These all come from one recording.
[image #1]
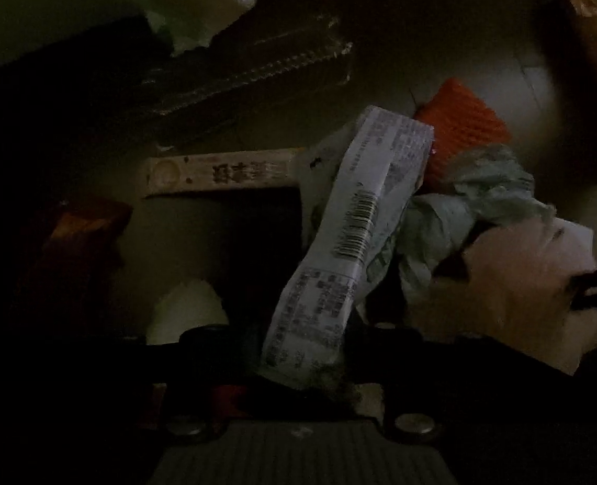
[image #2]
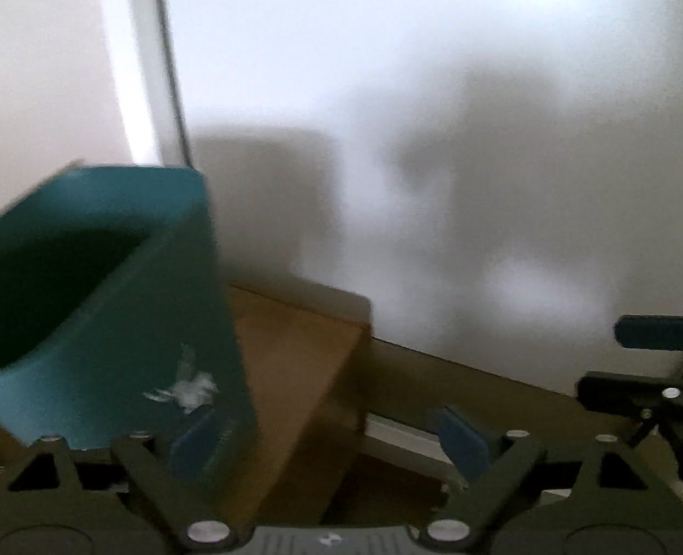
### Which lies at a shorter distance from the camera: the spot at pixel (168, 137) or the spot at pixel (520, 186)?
spot at pixel (520, 186)

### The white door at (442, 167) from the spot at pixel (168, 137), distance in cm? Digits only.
41.5

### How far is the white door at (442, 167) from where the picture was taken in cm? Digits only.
50.7

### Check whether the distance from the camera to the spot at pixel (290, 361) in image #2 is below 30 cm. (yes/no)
No

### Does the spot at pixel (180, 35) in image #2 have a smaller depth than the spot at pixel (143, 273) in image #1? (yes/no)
No

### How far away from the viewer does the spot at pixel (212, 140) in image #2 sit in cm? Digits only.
61.4

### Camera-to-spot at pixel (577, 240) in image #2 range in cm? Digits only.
47.7

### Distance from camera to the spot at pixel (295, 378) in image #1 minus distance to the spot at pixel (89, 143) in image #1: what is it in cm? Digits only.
-16.6

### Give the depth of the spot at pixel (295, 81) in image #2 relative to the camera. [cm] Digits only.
51.1

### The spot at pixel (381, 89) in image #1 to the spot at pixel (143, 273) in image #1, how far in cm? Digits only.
23.7

